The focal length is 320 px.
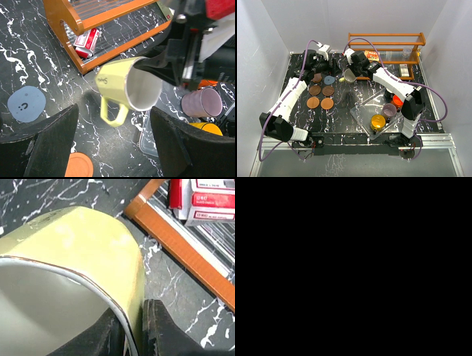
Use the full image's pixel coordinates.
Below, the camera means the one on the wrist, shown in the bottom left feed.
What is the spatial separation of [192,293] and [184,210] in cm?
9.5

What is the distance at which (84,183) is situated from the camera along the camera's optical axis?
0.336 metres

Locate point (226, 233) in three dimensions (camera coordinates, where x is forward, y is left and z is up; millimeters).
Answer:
(351, -125, 39)

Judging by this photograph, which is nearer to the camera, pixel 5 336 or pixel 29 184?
pixel 5 336

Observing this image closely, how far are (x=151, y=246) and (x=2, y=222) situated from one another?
154mm

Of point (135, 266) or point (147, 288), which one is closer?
point (135, 266)

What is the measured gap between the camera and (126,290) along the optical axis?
0.412 ft

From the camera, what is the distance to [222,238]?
351 mm

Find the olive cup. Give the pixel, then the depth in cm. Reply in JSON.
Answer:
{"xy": [67, 246], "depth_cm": 12.5}

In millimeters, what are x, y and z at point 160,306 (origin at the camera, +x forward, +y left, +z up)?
(129, -18, -16)

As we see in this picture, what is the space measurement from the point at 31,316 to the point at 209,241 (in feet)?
0.788

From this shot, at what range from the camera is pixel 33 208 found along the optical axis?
1.091 ft

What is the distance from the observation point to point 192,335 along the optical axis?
13.88 inches

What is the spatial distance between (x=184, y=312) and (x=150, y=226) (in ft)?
0.350

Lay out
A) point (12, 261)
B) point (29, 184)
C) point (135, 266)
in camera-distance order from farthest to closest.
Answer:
1. point (29, 184)
2. point (135, 266)
3. point (12, 261)

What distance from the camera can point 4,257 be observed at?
10.6 centimetres

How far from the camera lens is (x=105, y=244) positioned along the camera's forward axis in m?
0.145

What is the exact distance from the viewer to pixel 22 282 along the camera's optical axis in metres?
0.164
